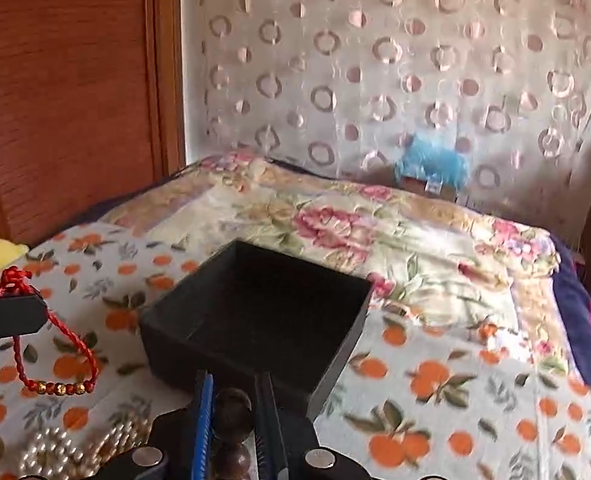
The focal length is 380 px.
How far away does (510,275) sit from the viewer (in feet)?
3.283

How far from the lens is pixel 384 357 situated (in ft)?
0.971

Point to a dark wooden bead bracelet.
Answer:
[233,461]

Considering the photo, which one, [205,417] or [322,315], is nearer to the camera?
[205,417]

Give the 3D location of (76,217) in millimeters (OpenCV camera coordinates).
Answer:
(-644, -84, 994)

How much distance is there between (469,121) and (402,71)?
43.1cm

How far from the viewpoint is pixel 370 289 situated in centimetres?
28.1

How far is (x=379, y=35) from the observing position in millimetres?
1761

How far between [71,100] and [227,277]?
0.941 m

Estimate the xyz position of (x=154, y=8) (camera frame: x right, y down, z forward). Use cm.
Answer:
(-45.4, -85.1, 110.7)

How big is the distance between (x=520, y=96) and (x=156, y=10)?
1714 millimetres

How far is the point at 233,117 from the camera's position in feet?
7.299

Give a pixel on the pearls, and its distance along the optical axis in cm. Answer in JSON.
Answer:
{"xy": [51, 449], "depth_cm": 18.2}

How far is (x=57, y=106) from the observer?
868 mm

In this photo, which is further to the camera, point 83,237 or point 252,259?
point 83,237

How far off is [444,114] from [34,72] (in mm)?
1844

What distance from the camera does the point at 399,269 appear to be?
0.962 m

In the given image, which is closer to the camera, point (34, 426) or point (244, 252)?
point (34, 426)

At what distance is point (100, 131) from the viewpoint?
105.6 cm
